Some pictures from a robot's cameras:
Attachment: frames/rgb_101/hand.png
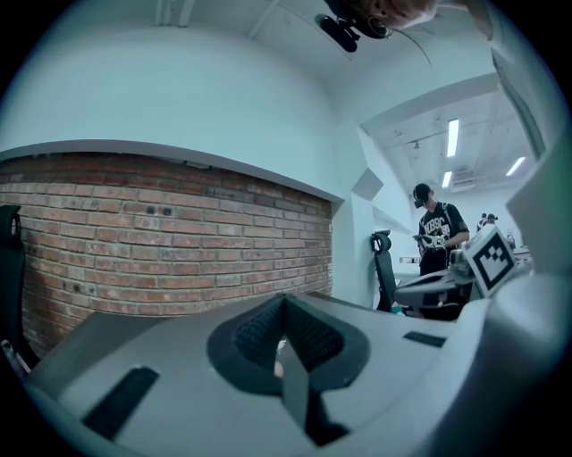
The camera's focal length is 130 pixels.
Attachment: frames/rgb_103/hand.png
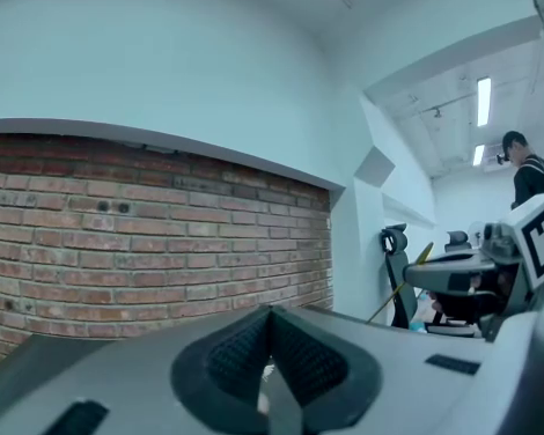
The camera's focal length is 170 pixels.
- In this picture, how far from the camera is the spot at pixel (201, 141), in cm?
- about 53.7 cm
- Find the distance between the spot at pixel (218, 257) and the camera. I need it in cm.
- about 64.3 cm
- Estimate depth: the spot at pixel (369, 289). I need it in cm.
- about 90.5 cm
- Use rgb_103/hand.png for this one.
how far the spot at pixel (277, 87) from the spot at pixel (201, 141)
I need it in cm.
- about 56.6 cm
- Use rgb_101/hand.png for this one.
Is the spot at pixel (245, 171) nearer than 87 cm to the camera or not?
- yep
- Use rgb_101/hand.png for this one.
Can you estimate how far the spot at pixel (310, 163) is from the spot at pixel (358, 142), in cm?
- about 47.7 cm
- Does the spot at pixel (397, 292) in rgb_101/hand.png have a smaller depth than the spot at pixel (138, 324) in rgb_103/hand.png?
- yep
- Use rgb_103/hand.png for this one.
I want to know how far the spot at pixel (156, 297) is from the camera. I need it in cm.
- about 49.2 cm
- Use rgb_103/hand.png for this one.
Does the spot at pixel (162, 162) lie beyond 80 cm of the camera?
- nope
